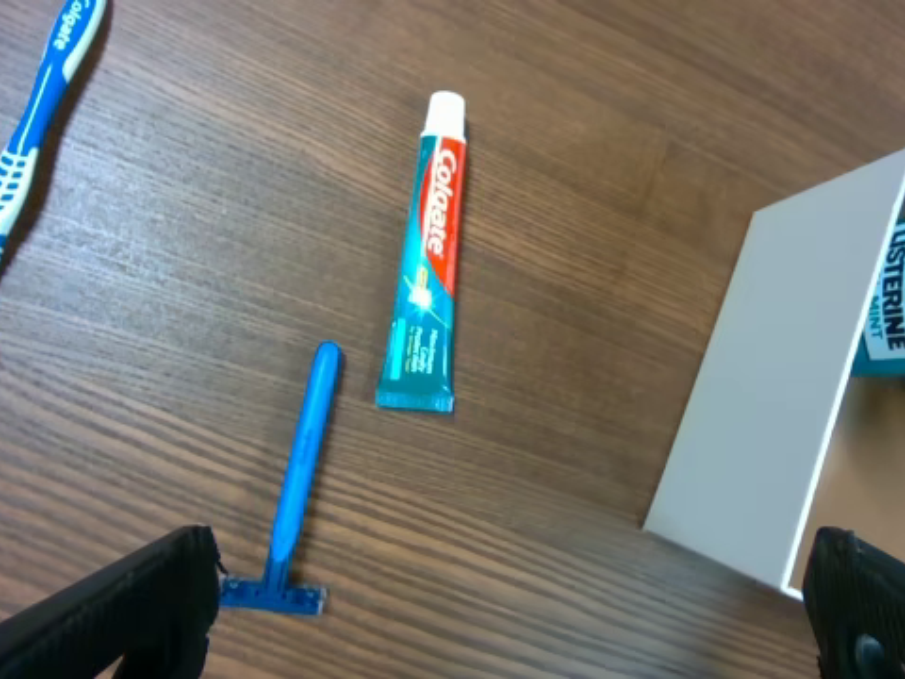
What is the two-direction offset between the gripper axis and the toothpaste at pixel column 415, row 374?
4.3 centimetres to the left / 6.0 centimetres down

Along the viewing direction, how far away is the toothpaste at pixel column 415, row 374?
about 27.0 centimetres

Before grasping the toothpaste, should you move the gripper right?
no

